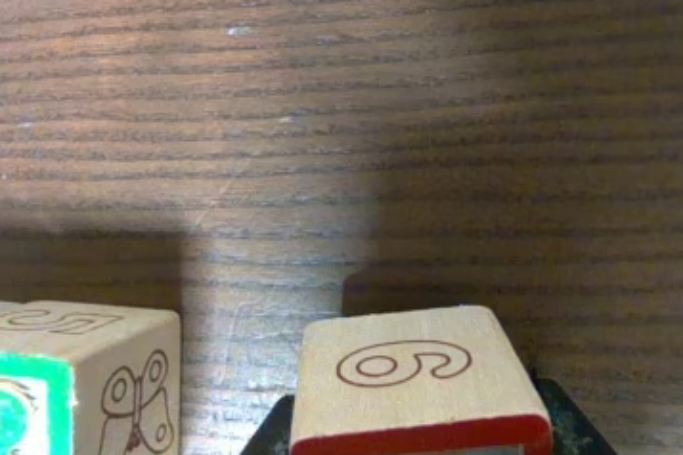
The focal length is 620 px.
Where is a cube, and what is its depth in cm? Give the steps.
Position in the image: (419, 427)
Edges: (291, 436), (551, 436)
Size in pixels = 551 - 291 = 260 px
Physical size ≈ 3.1 cm
Depth = focal length × physical size / size in pixels = 620 × 3.1 / 260 = 7.4 cm
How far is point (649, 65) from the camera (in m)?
0.10
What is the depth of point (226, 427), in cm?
11.2
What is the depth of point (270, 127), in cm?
10.8
